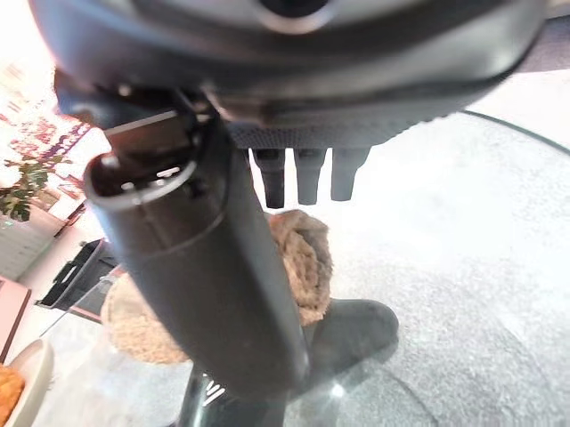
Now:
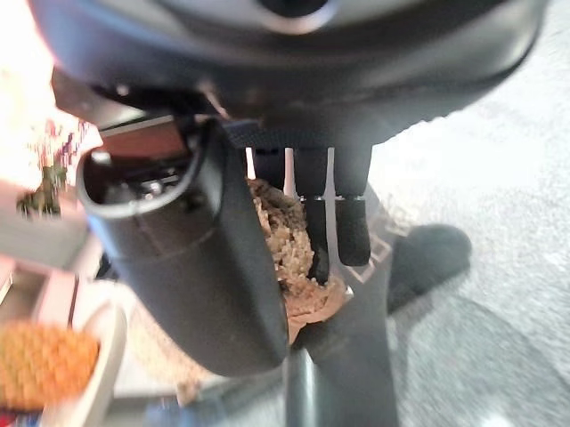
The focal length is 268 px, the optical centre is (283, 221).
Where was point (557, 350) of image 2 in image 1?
out of view
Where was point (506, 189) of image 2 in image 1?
[436, 274]
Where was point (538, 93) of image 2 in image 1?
[473, 193]
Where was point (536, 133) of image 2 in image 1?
[466, 228]
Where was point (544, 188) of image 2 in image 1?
[466, 279]
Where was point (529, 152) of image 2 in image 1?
[458, 244]
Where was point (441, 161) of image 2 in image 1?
[389, 237]
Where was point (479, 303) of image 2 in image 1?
[402, 380]
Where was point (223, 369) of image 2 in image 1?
on the gripper
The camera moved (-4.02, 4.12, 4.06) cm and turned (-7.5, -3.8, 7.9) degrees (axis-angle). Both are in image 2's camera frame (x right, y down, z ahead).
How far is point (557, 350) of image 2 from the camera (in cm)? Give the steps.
Same point in image 1: out of view, so can't triangulate
Estimated depth ≈ 30.2 cm
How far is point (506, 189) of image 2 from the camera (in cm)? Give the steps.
Same point in image 1: (436, 274)
Lens distortion: small
With the camera's turn undone = (436, 274) rotated by (7.5, 3.8, -7.9) degrees = (462, 217)
Disparity in x = 462 - 506 = -44 px
Pixels from centre = 462 - 283 = 179 px
Depth = (focal length · move right - pixels from centre · move ahead) / disparity = (268 · (-4.02) - 179 · 4.06) / (-44) = (-1077.36 - 726.74) / (-44) = -1804.1 / (-44) = 41.0 cm
